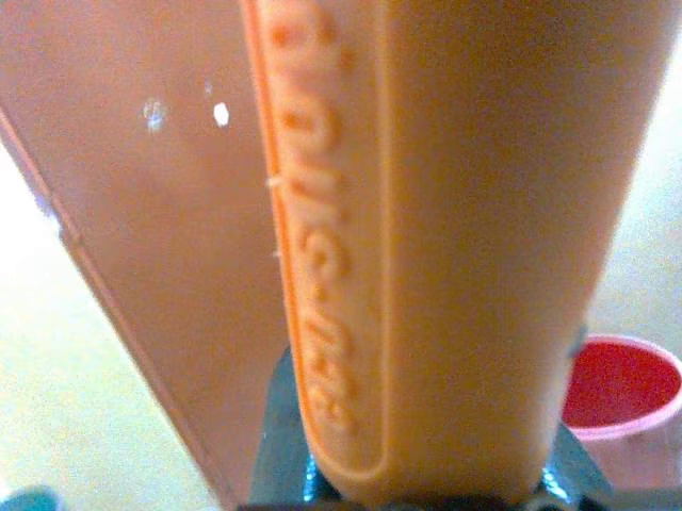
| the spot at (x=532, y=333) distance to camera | 6.3 centimetres. |
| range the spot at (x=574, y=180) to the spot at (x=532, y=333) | 2.2 centimetres. |
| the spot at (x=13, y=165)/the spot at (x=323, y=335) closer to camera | The spot at (x=323, y=335). |
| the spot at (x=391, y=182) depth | 5.6 centimetres. |
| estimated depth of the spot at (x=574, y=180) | 5.6 centimetres. |
